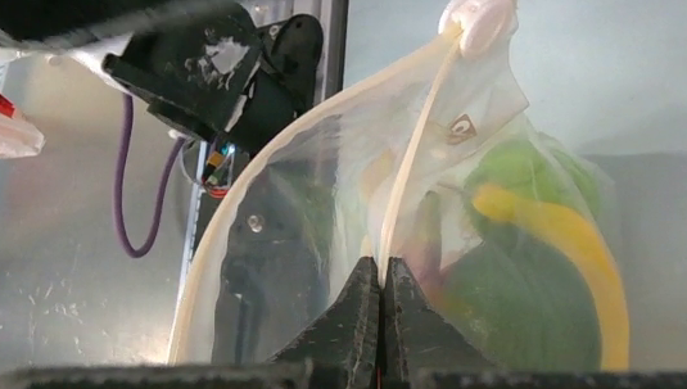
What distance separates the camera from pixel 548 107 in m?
0.366

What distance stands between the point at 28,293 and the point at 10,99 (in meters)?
0.261

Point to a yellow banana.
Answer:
(563,245)

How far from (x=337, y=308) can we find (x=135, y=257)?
0.449 meters

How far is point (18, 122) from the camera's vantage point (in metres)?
0.624

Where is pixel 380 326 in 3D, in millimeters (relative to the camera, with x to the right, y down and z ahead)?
(7, 24, 101)

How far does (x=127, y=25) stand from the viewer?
0.349ft

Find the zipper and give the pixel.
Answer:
[415, 149]

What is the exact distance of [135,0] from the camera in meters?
0.101

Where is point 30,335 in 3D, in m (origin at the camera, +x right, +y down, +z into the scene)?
(-0.299, 0.136, 0.548)

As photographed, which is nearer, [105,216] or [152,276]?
[152,276]

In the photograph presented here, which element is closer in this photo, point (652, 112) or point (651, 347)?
point (651, 347)

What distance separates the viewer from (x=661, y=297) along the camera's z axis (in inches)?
11.84

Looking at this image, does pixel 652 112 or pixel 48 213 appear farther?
pixel 48 213

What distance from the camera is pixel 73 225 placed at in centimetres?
56.5

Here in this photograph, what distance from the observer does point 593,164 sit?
0.341 m

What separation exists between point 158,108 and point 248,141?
0.081m

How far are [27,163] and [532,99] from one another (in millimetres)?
547

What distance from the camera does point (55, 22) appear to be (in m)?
0.106
